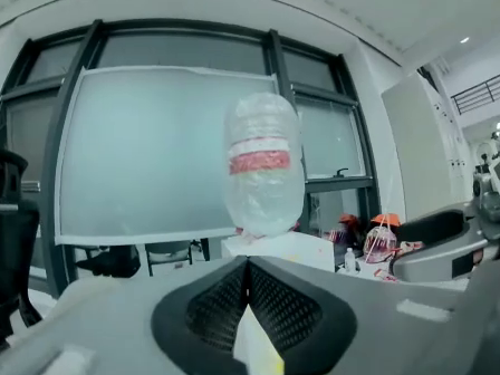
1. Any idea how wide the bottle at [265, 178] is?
0.245 m
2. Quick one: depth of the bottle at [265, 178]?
0.470 m
